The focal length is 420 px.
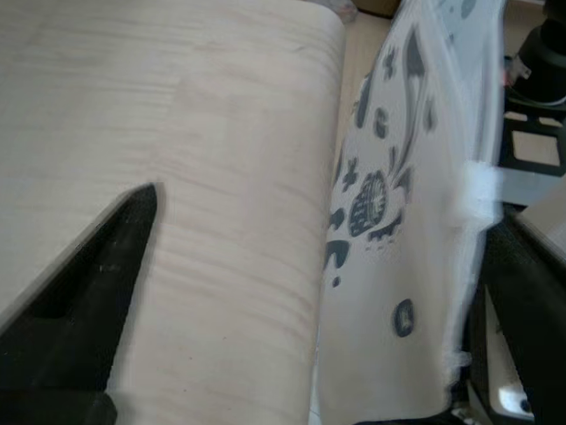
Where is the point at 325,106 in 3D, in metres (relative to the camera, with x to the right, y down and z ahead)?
(0.034, -0.086, 0.339)

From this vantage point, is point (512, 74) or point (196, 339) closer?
point (196, 339)

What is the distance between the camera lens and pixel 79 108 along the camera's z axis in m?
0.310

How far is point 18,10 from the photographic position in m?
0.361

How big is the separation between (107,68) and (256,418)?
284 millimetres

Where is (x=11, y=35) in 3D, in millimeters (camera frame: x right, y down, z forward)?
(-228, -149, 344)

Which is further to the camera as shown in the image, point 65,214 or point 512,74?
point 512,74

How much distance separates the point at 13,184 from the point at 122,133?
3.10 inches

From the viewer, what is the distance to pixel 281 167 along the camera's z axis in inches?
11.87

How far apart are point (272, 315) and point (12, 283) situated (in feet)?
0.499

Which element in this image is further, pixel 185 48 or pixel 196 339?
pixel 185 48

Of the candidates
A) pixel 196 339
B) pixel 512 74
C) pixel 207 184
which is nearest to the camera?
pixel 196 339

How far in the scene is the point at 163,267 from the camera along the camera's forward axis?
0.251m

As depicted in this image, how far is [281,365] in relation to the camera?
0.236 meters

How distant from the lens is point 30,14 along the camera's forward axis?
14.18 inches

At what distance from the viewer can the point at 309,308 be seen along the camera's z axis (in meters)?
0.258

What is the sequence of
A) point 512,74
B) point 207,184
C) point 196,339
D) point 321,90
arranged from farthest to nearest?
1. point 512,74
2. point 321,90
3. point 207,184
4. point 196,339

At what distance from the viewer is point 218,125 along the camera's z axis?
0.313m

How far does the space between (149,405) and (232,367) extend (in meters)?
0.046

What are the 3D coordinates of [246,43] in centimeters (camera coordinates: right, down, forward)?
(-3.2, -14.7, 36.1)

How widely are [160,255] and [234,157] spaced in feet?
0.293

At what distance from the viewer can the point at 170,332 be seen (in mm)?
232

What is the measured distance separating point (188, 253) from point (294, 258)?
0.222 feet
